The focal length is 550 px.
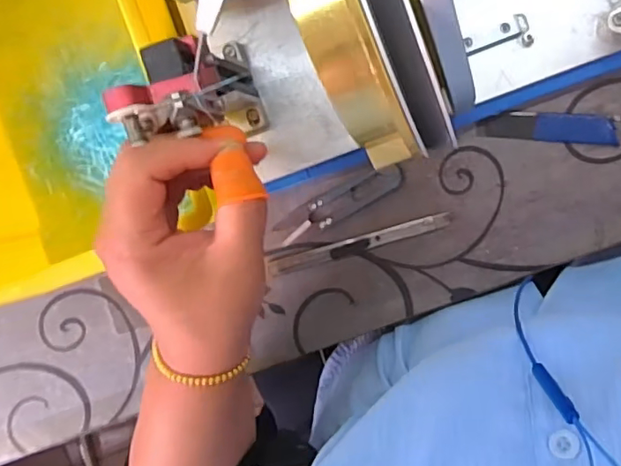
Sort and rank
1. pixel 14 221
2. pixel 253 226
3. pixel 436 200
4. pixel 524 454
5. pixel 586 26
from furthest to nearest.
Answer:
pixel 14 221
pixel 436 200
pixel 586 26
pixel 253 226
pixel 524 454

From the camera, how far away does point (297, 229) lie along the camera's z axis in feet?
1.341

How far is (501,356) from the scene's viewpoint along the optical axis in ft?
0.890

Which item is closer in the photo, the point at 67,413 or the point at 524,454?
the point at 524,454

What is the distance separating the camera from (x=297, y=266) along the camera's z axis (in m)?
0.411

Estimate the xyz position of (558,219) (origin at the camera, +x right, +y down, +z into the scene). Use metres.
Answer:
(0.170, -0.009, 0.354)

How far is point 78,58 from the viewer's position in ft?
1.404

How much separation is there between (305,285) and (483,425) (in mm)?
194

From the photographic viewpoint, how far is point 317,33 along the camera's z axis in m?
0.189

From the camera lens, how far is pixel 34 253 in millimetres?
452

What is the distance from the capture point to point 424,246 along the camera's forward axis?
383 millimetres

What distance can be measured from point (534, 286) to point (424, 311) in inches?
3.19

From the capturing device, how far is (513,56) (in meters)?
0.329

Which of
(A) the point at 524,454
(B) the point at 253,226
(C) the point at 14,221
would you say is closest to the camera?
(A) the point at 524,454

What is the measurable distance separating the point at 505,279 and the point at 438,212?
0.217 ft

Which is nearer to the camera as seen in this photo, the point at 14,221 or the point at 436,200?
the point at 436,200

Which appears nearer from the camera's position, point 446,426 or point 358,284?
point 446,426

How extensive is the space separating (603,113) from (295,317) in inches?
10.37

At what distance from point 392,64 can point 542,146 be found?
217 mm

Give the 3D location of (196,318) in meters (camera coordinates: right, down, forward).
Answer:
(-0.054, 0.041, 0.282)

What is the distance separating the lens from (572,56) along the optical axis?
0.321 meters

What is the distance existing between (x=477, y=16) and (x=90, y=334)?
38.1 cm

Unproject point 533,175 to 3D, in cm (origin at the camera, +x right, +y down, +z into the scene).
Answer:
(15.3, -3.9, 35.5)
